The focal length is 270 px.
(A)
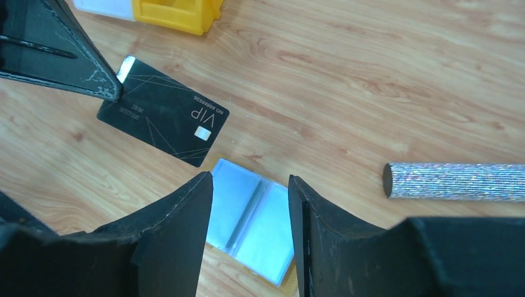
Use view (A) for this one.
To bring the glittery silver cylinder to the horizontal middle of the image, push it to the left.
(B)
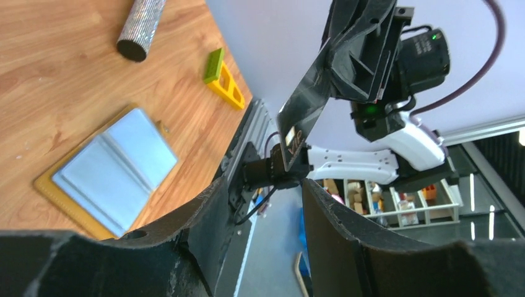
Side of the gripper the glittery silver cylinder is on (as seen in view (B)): left
